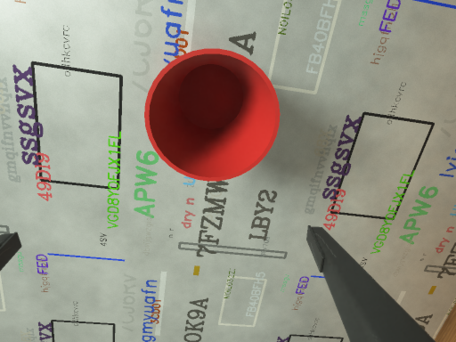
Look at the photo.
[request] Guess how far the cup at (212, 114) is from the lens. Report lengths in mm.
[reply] around 288 mm
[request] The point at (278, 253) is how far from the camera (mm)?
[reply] around 361 mm
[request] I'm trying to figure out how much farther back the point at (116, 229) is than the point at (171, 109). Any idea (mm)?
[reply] around 76 mm
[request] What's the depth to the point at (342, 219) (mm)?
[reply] around 348 mm
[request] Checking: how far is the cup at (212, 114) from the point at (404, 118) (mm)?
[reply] around 183 mm
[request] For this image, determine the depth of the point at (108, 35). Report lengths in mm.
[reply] around 261 mm
